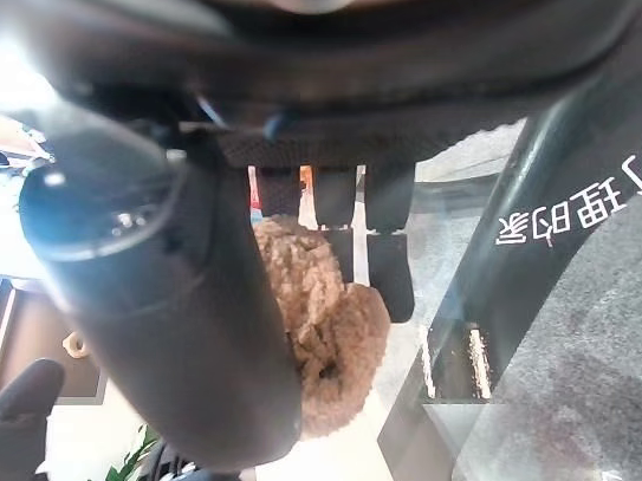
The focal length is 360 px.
point <90, 54> distance to camera: 44mm
depth reading for point <537, 135>: 288mm
point <5, 475> distance from lens: 146mm
point <390, 236> distance from viewpoint: 130mm
nearer to lens (point <425, 49> / point <559, 429>): Point <425, 49>
range point <104, 368> to point <559, 429>: 292mm
